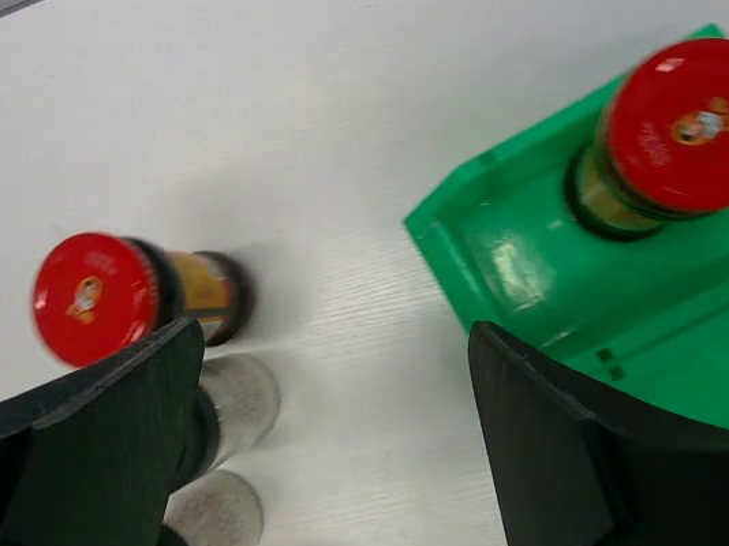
- dist the green bin at pixel (512, 254) to the jar at pixel (695, 131)? I need it in mm. No need to be exact.
- It's about 149 millimetres.
- Depth of the green bin at pixel (512, 254) minus depth of the surface at (59, 410)? I need it in mm. No need to be exact.
- I'd say 254 millimetres.
- Compare the depth of the surface at (324, 533) and the jar at pixel (695, 131); which is closer to the camera?
- The jar at pixel (695, 131) sits closer.
- Distance of the surface at (535, 55) from the lens? I need it in mm. No need to be exact.
- I'd estimate 345 millimetres.
- The surface at (17, 137) — depth? I need it in mm. No need to be exact.
- I'd estimate 422 millimetres.
- Please tell me whether the surface at (90, 22) or the surface at (568, 22) is farther from the camera.
- The surface at (90, 22), it's more distant.
